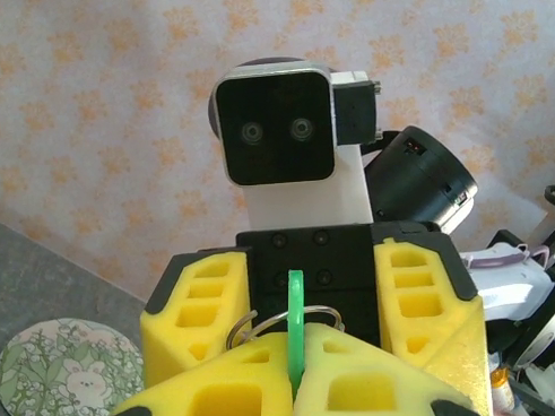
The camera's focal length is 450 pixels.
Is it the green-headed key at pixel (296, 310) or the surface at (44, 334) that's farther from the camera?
The surface at (44, 334)
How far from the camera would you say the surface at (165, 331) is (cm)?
11.5 cm
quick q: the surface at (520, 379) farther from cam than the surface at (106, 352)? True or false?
True
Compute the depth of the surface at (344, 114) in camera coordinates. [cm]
16.1 cm
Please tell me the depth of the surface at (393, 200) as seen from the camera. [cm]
24.1 cm
